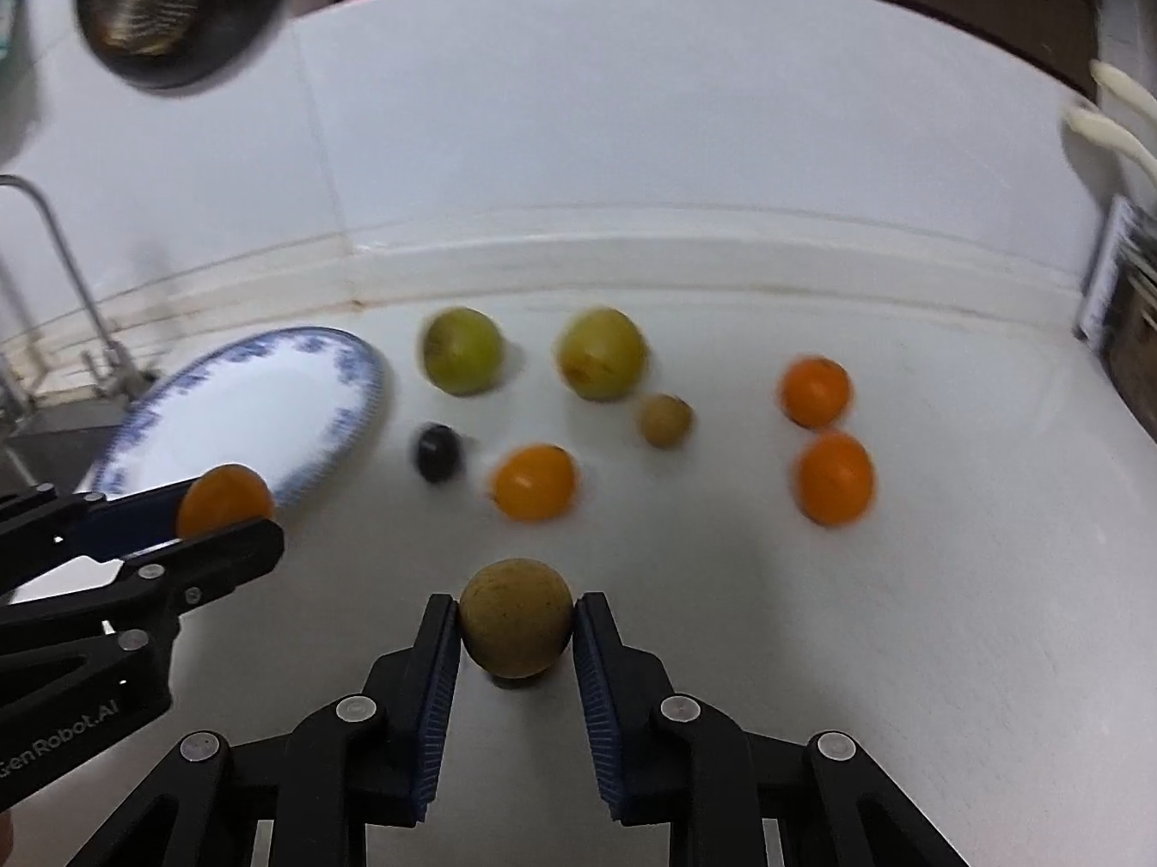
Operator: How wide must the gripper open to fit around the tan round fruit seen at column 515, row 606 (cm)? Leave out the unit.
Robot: 2.4
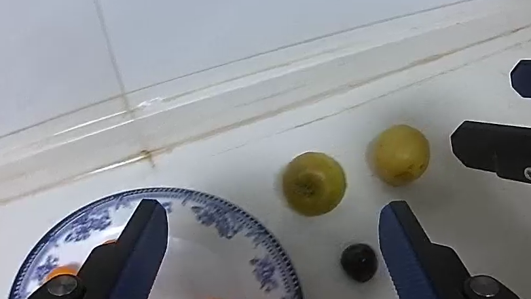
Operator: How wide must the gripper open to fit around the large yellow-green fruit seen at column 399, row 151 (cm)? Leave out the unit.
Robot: 4.9
